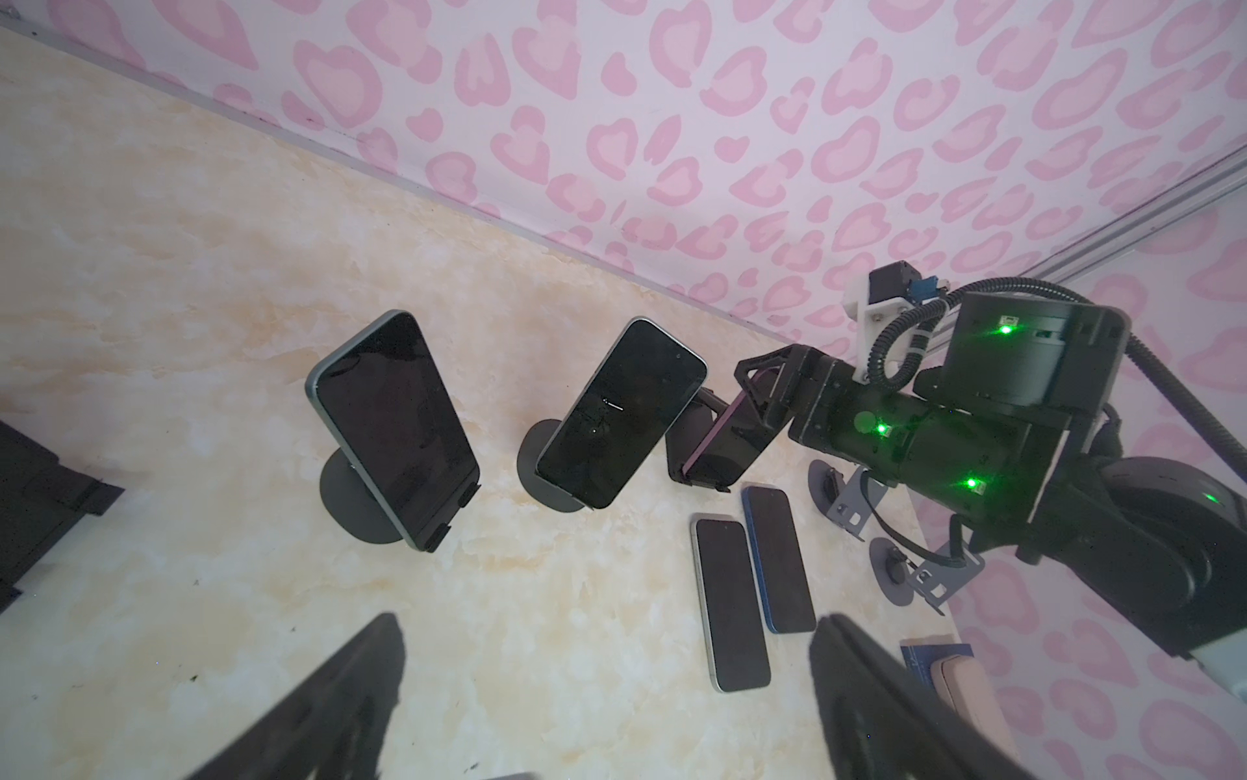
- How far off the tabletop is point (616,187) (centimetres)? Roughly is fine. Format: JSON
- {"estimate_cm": 8}
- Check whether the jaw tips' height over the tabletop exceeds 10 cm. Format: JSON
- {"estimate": true}
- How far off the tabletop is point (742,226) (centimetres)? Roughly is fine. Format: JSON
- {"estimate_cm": 11}
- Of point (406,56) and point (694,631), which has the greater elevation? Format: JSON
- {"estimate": "point (406,56)"}
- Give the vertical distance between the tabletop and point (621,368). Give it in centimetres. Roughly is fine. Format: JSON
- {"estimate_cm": 14}
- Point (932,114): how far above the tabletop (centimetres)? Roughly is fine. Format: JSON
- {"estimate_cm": 31}
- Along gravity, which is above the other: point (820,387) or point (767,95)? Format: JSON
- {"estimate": "point (767,95)"}
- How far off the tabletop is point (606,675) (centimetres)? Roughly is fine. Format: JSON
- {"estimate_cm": 0}
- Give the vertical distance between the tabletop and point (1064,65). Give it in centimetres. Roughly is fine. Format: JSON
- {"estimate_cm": 40}
